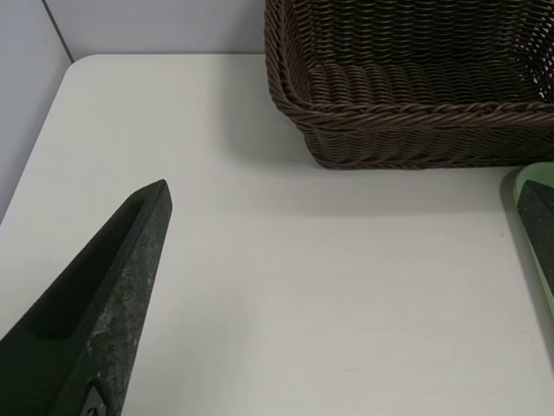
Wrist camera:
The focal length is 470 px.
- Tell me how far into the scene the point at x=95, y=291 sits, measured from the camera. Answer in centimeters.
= 8.1
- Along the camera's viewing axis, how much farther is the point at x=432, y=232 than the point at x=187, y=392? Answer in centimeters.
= 6.2
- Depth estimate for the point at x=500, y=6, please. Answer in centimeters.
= 43.6
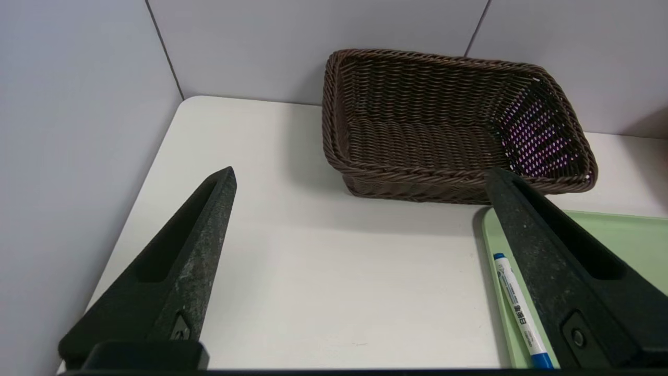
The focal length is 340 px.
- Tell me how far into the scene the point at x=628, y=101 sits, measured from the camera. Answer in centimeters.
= 48.5
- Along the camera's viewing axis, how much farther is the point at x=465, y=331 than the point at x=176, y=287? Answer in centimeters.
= 27.4
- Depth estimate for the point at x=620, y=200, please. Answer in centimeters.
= 46.4
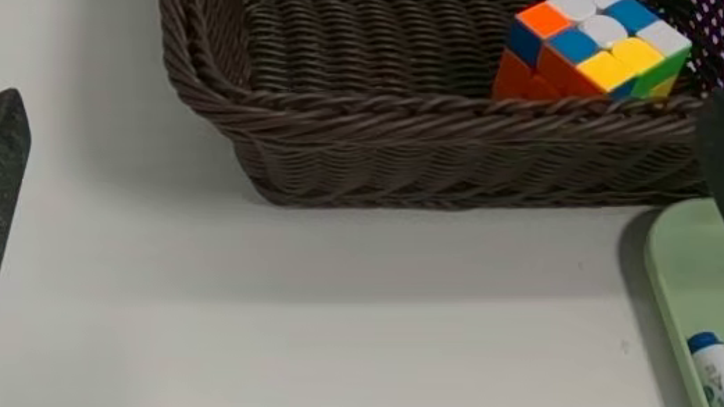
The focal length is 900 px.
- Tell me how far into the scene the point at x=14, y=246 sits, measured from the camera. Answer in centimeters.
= 37.0
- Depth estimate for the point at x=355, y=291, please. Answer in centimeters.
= 38.0
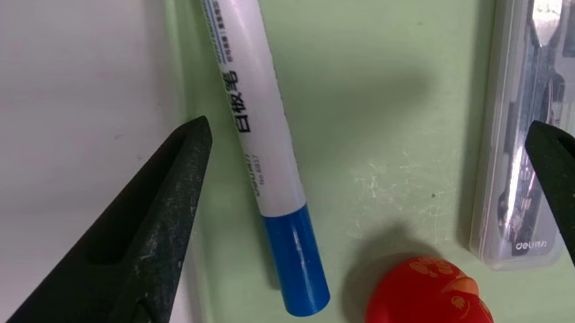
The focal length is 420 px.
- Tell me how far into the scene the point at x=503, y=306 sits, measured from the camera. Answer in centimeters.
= 18.1
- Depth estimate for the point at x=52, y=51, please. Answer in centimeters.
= 13.1
